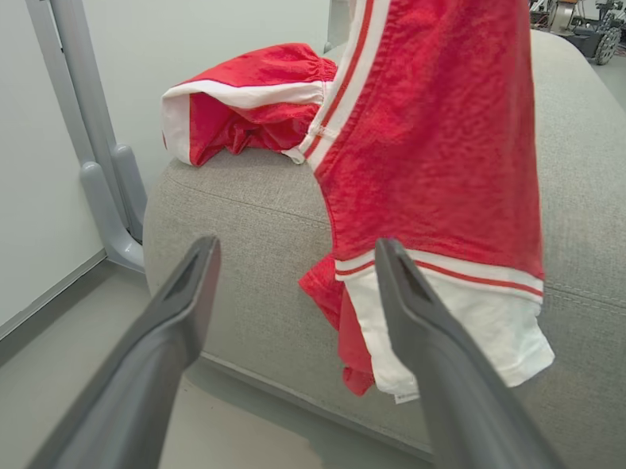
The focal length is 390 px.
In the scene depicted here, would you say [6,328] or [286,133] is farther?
[6,328]

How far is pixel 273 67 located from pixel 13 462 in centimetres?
51.2

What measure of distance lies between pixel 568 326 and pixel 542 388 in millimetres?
55

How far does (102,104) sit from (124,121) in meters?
0.050

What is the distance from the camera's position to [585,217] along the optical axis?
0.322 meters

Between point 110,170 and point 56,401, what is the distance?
346mm

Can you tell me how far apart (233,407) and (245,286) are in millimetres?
234

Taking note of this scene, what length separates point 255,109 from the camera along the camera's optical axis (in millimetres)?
345

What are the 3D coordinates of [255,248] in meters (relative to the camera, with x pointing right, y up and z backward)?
(-0.049, -0.012, -0.335)

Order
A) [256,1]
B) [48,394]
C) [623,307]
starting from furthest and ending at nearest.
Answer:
[256,1] → [48,394] → [623,307]

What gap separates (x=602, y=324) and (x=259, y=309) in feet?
0.888

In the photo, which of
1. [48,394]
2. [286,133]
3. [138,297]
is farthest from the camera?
[138,297]

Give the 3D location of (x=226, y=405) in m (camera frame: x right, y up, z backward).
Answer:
(-0.115, -0.228, -0.499)

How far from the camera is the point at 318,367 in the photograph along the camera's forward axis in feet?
1.245

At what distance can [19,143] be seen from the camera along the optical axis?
0.479m

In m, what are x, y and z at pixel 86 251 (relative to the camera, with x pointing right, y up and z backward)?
(-0.374, -0.028, -0.621)

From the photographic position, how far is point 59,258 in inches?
22.84

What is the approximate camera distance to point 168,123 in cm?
35.9

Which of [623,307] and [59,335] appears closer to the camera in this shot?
[623,307]

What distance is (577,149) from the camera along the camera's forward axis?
16.10 inches

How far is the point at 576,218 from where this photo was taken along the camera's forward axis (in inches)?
12.65

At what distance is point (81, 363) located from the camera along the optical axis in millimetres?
518

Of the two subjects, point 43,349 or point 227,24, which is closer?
point 43,349
